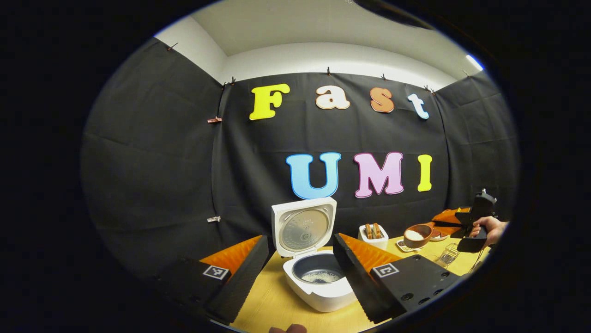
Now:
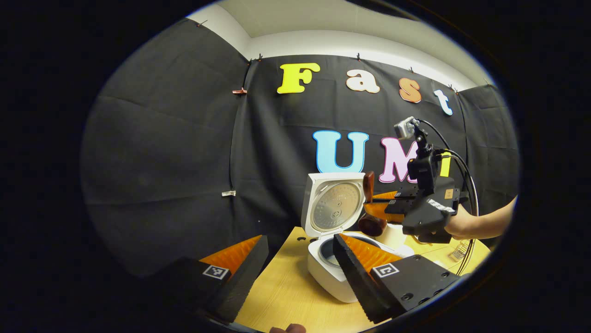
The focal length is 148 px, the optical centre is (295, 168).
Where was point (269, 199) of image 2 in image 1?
[252, 222]
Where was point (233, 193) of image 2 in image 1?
[218, 219]
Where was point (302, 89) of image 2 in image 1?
[272, 113]
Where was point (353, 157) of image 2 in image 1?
[327, 178]
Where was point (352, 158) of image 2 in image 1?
[325, 179]
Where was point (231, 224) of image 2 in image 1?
[220, 246]
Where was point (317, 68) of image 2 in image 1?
[287, 89]
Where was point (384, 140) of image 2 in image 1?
[357, 157]
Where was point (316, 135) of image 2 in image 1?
[288, 160]
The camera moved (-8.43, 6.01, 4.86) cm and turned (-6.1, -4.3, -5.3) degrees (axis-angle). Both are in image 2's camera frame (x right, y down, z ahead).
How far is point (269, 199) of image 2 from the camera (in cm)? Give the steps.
In image 1: (252, 222)
Lens distortion: too large to triangulate
Depth: about 88.0 cm
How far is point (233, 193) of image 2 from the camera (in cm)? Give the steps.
In image 1: (218, 219)
Lens distortion: too large to triangulate
Depth: about 83.1 cm
